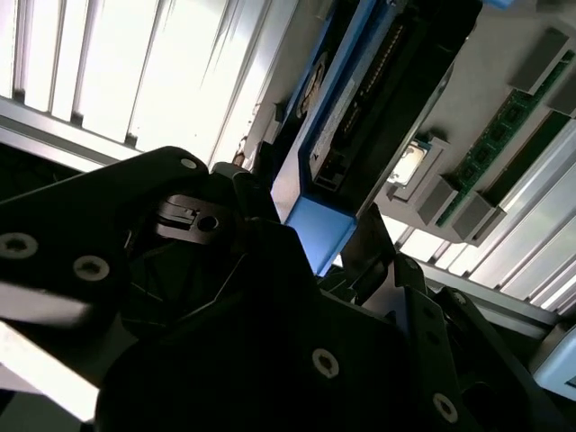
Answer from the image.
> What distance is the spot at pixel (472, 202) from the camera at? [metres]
0.287
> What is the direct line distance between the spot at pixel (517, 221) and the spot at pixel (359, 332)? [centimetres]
29.3
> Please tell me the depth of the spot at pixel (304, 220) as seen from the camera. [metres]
0.118
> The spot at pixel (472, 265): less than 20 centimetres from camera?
No
